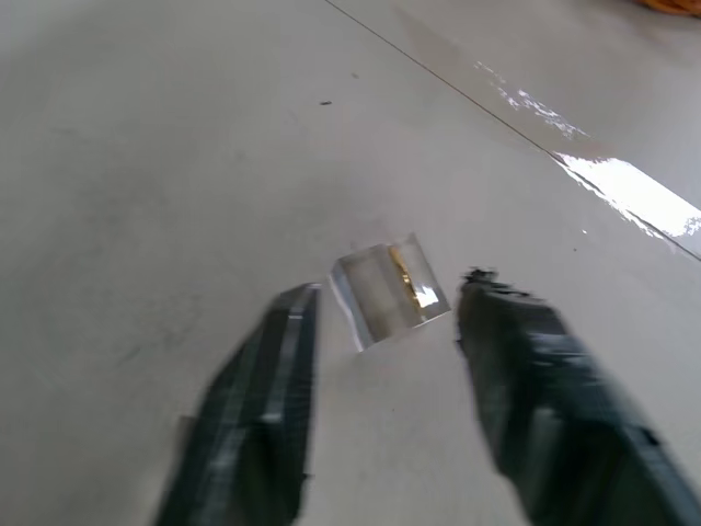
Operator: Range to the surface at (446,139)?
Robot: 18.8 centimetres.
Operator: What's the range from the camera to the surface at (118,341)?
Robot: 12.9 centimetres.
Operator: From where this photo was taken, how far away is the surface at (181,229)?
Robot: 14.5 centimetres.
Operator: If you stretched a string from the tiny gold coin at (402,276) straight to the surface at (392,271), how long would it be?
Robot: 0.4 centimetres.
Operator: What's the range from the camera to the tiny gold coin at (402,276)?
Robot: 14.6 centimetres.
